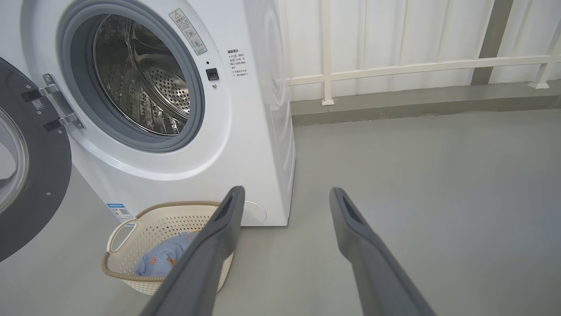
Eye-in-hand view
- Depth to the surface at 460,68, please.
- 107.0 cm
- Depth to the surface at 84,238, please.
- 73.0 cm
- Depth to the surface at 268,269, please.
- 53.8 cm
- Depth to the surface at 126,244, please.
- 54.7 cm
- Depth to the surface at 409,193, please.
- 67.2 cm
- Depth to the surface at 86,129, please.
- 53.4 cm
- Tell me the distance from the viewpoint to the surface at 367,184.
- 73.7 cm
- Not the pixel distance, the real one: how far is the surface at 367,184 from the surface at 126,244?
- 72.6 cm
